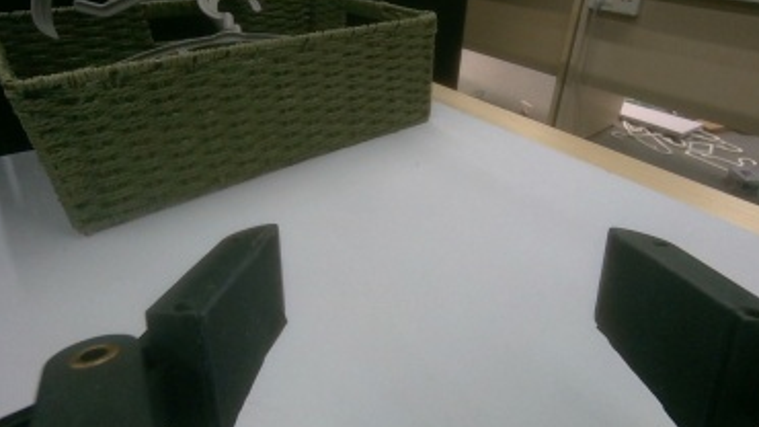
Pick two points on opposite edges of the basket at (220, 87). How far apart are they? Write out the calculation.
Physical size ~ 37.4 cm
Opposite edges: (21, 124), (430, 91)
Apparent size = sqrt((430 - 21)**2 + (124 - 91)**2) = 410 px
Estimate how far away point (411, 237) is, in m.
0.354
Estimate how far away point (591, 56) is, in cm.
168.6
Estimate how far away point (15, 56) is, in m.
0.462
